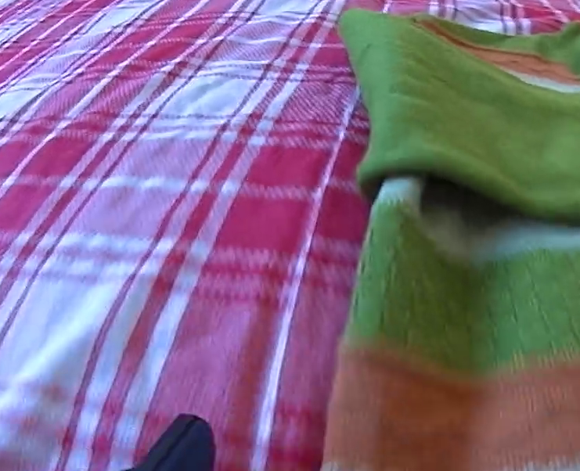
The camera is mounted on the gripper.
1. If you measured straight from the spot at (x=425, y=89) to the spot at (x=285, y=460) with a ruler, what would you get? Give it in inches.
6.2 inches.
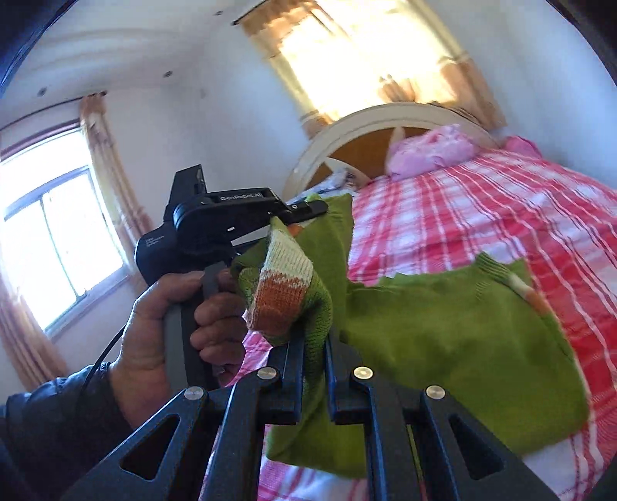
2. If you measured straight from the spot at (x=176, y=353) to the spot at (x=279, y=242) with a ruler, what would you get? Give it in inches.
4.1 inches.
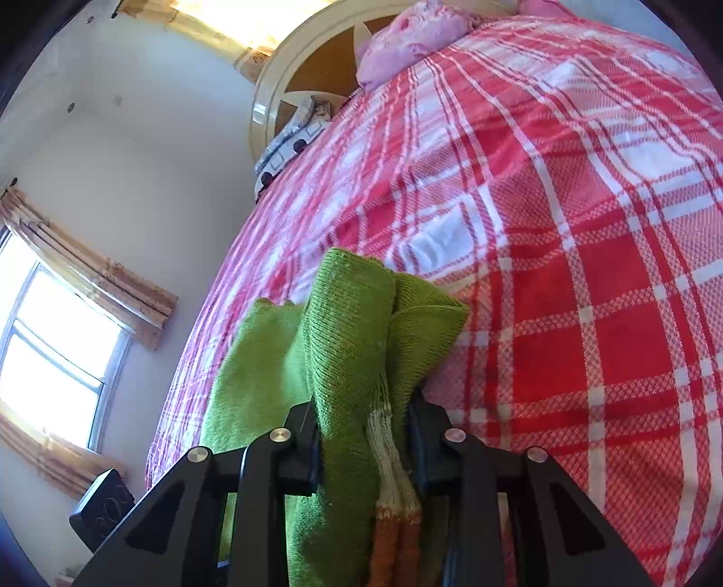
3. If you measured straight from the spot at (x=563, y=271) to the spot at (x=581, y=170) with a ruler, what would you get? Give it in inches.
2.9 inches.
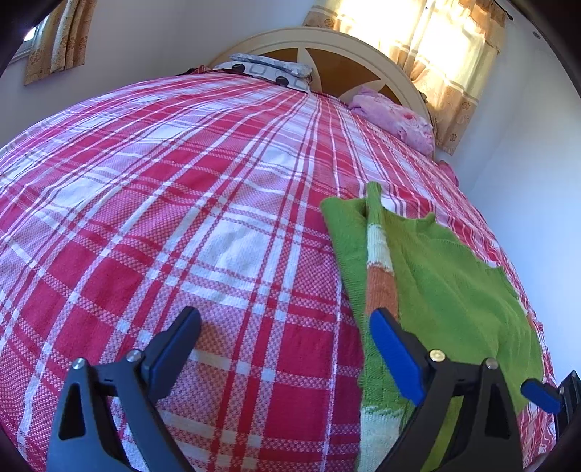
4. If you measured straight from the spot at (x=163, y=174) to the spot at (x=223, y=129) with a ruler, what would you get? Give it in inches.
6.0 inches.
